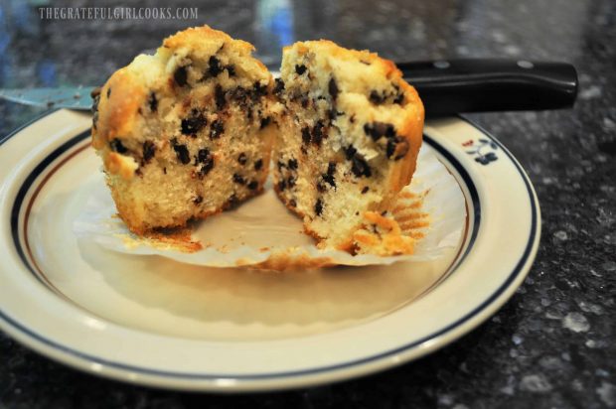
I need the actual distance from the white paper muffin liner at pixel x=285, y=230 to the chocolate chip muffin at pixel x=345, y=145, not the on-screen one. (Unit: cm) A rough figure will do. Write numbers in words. Four centimetres.
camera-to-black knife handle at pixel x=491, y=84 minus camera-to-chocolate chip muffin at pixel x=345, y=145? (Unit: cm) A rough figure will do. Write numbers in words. Six centimetres.
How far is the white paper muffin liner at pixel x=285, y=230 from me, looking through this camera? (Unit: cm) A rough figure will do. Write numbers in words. Twenty-nine centimetres.
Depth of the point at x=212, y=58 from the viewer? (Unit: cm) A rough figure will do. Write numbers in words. Twenty-seven centimetres.
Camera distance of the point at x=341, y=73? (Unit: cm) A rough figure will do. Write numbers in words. Twenty-six centimetres.
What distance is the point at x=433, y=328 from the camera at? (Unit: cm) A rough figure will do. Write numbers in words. Twenty-three centimetres.
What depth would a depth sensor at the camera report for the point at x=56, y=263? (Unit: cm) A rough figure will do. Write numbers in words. Twenty-seven centimetres.
